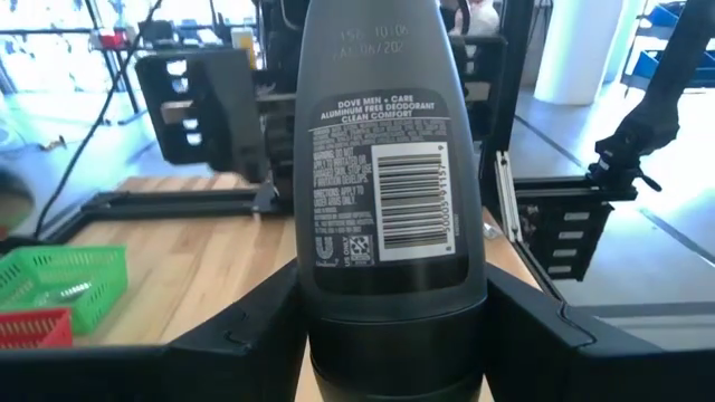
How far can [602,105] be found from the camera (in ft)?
13.308

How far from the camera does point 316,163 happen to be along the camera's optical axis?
0.245ft

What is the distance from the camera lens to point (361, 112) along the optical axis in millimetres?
72

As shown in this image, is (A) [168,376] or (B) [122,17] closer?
(A) [168,376]

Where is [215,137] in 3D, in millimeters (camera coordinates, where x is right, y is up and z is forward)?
(-72, 33, 180)

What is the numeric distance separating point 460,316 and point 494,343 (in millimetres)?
18

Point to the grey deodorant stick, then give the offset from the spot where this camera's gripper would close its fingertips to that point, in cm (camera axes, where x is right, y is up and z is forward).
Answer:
(389,191), offset (-0.4, 2.2, -3.8)

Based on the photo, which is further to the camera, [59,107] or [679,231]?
[59,107]

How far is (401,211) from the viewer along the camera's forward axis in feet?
0.234

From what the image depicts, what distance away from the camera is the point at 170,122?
18.2 centimetres

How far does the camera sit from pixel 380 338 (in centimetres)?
7.1

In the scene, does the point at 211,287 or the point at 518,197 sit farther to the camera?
the point at 518,197

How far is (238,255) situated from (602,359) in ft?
1.812

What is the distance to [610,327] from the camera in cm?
6.5

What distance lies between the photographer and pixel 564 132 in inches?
131.67

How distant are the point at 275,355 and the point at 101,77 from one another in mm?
4922

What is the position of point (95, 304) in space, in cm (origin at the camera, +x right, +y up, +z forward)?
(-32.0, -12.1, 43.3)

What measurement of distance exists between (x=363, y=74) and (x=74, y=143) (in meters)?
4.173
